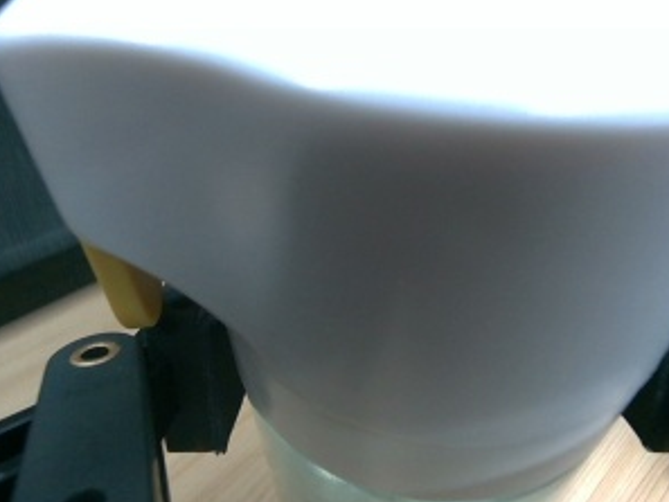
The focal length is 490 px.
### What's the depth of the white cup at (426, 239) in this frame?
about 4.8 centimetres

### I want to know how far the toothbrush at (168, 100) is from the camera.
not in this picture

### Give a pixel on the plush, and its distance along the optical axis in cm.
no plush visible

